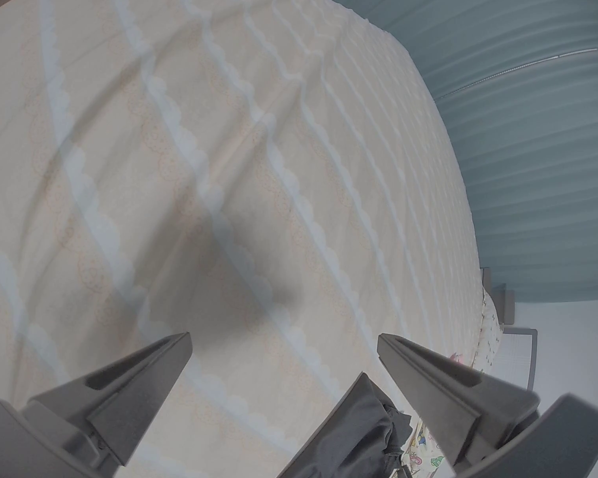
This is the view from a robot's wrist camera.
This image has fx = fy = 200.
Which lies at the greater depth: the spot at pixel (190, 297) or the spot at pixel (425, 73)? the spot at pixel (425, 73)
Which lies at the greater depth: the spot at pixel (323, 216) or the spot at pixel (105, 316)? the spot at pixel (323, 216)
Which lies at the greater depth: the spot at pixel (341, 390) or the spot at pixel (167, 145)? the spot at pixel (341, 390)
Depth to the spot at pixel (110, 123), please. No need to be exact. 9 cm
